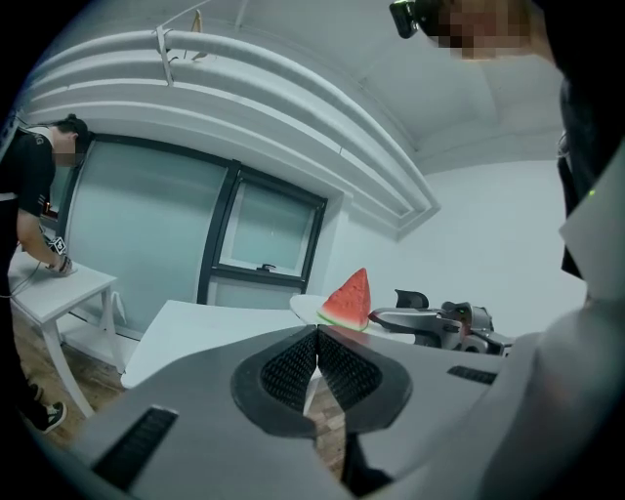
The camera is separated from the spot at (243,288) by 121 cm.
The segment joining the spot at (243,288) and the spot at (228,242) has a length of 42 cm.
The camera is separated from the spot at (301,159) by 102 cm.
